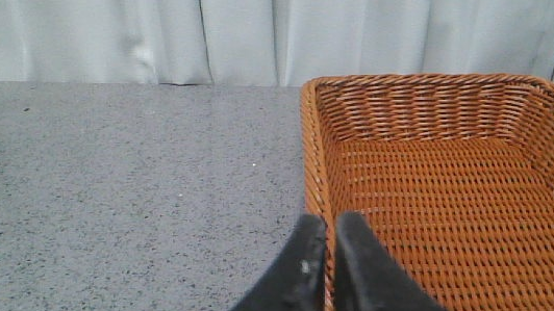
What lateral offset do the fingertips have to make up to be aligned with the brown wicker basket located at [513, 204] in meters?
0.147 m to the right

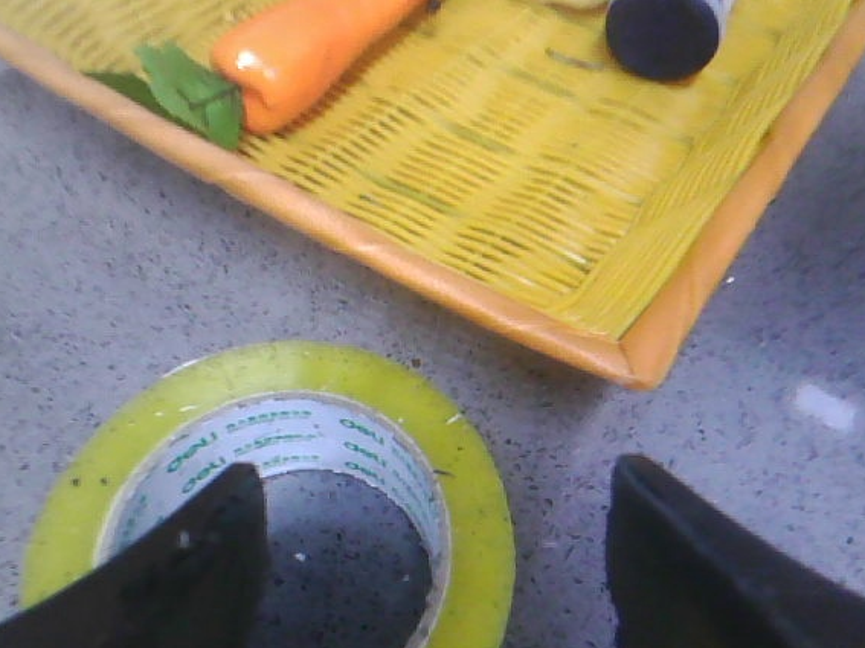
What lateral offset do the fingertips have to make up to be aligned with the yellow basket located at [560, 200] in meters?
0.051 m to the right

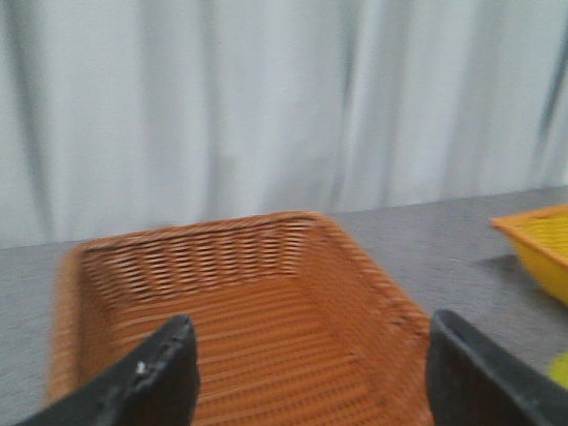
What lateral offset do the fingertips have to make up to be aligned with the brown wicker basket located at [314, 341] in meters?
0.006 m to the right

